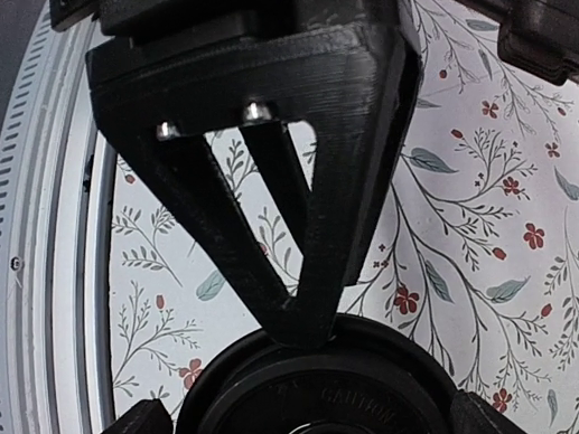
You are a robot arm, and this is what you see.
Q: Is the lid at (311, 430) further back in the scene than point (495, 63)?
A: no
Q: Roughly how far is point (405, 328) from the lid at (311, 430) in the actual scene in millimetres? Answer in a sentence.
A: That's roughly 127mm.
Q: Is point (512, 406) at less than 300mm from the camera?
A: yes
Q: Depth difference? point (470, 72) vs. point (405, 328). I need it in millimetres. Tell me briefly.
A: by 41mm
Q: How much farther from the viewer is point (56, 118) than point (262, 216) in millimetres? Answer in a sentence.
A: My estimate is 41mm.
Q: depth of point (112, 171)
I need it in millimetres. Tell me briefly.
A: Roughly 252mm from the viewpoint.
